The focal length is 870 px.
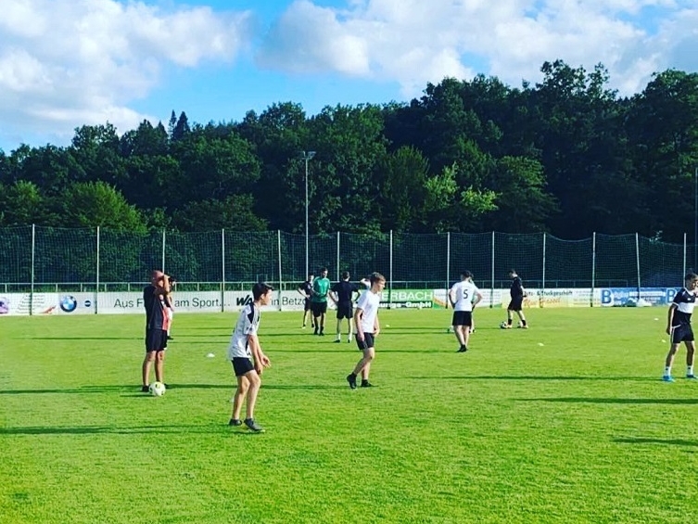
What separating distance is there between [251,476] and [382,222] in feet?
227

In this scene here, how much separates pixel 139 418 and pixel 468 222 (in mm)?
65010

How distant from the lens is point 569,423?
1073 centimetres

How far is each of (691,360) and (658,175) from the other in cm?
6526

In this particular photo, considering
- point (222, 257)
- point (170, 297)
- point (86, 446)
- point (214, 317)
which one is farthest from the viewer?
point (222, 257)

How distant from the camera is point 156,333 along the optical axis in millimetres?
13227

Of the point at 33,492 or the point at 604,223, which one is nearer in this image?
the point at 33,492

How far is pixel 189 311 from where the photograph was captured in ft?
135

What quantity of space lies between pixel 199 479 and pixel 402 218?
68507 mm

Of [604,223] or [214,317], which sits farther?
[604,223]

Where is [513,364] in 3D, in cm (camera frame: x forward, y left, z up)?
(1723, -328, -205)

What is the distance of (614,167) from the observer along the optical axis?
79.4m

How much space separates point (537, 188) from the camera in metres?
76.8

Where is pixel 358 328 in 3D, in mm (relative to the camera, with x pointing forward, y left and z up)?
(13930, -149, -1074)

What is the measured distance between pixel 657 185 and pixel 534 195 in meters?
10.7

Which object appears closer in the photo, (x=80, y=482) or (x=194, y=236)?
(x=80, y=482)

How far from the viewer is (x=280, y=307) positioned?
42.0 metres

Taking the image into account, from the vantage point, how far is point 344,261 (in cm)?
4712

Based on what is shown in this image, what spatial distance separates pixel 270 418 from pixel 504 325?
60.5 feet

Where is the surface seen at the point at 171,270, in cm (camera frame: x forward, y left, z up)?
(4409, 902, -42)

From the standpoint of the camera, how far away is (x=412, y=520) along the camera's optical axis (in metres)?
6.77

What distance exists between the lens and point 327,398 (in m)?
12.9

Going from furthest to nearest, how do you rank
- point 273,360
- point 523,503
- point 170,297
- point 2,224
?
point 2,224
point 273,360
point 170,297
point 523,503
